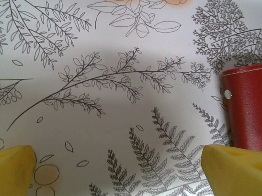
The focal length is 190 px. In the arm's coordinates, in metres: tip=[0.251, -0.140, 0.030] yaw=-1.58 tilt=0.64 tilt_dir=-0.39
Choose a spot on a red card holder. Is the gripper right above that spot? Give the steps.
Red card holder: at (252, 107)
Where the gripper would land: (116, 145)
Gap right in the image ~ 0.086 m
Gap up in the image ~ 0.021 m
Image right, in the arm's axes = (cos(yaw), sin(yaw)) = (cos(-1.58), sin(-1.58)) = (-0.009, -1.000)
Image up, in the arm's axes = (-sin(yaw), cos(yaw)) = (1.000, -0.009)
Move = gap right * image right + gap up * image up = 0.086 * (-0.009, -1.000) + 0.021 * (1.000, -0.009) = (0.020, -0.086) m
New position = tip + move = (0.251, -0.140) + (0.020, -0.086) = (0.271, -0.226) m
Length of the move = sqrt(0.020**2 + (-0.086)**2) = 0.088 m
Lined up (within 0.02 m)? 0.088 >= 0.02, so no
